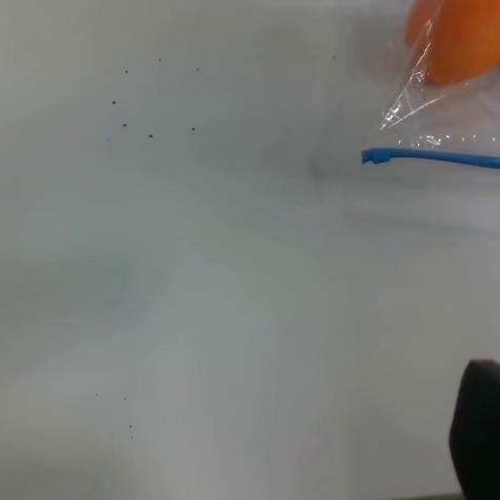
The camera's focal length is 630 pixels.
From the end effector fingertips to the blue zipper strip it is three hundred sixty millimetres.
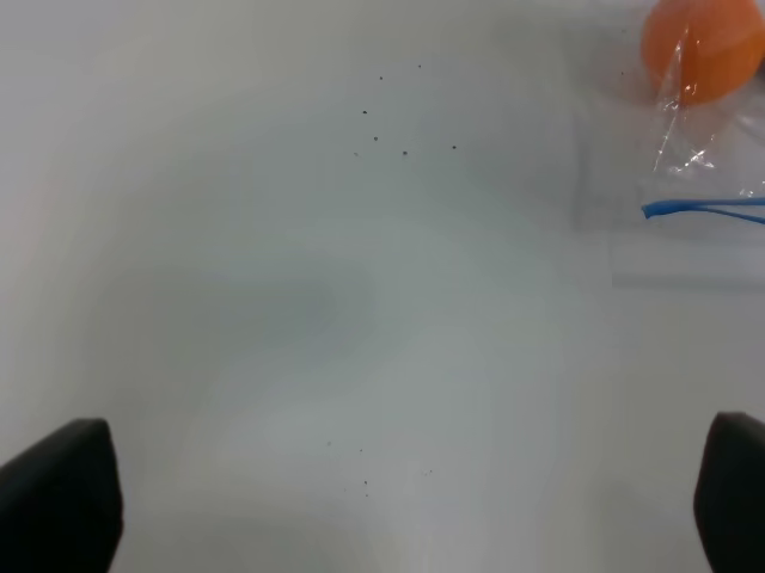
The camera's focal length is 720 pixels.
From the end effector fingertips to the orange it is four hundred forty-four millimetres.
